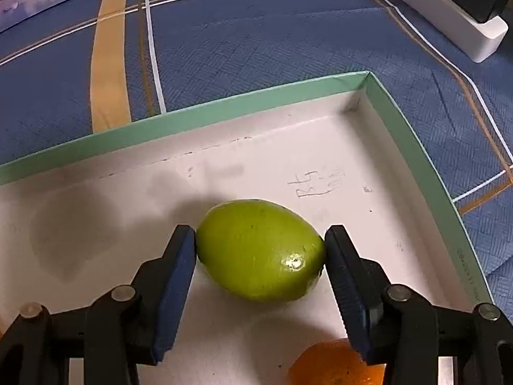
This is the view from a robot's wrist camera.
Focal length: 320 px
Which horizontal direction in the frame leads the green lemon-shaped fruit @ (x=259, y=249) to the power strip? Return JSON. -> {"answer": "right"}
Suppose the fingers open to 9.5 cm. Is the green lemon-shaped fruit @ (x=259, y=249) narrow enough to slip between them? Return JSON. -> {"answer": true}
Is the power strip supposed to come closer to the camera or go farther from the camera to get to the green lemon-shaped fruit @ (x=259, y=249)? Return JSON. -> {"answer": "closer"}
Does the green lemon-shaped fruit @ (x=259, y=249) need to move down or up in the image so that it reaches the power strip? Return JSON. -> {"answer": "up"}
